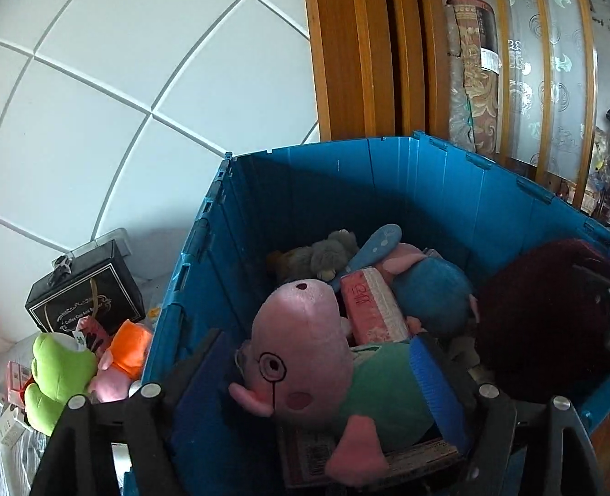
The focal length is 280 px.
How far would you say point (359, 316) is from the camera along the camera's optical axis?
28.3 cm

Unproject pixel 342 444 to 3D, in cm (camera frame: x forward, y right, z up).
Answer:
(15.7, 2.5, -13.4)

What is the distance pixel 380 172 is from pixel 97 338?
655mm

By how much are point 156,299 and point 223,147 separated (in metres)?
0.419

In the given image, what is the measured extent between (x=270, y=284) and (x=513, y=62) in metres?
1.338

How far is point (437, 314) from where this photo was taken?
10.78 inches

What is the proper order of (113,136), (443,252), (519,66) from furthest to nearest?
1. (519,66)
2. (113,136)
3. (443,252)

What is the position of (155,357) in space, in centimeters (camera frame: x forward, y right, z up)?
(11.5, -7.3, -5.2)

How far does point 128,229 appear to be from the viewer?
0.630 metres

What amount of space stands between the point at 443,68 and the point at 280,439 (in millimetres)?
1037

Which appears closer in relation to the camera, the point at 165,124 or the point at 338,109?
the point at 165,124

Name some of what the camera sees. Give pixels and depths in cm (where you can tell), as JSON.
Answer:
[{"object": "grey plush", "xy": [332, 252], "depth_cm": 39.3}, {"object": "black box", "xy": [85, 297], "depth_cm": 46.3}, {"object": "hat", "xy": [547, 307]}, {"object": "deep blue crate", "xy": [318, 146], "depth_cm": 51.3}, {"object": "blue plush", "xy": [433, 288], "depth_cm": 28.5}, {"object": "green frog plush", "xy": [57, 371]}]

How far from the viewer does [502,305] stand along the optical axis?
211 millimetres

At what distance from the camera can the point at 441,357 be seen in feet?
0.270

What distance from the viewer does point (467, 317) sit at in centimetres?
27.5

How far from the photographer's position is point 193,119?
1.982 ft

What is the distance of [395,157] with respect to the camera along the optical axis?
0.544 metres

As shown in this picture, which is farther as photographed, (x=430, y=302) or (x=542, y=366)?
(x=430, y=302)
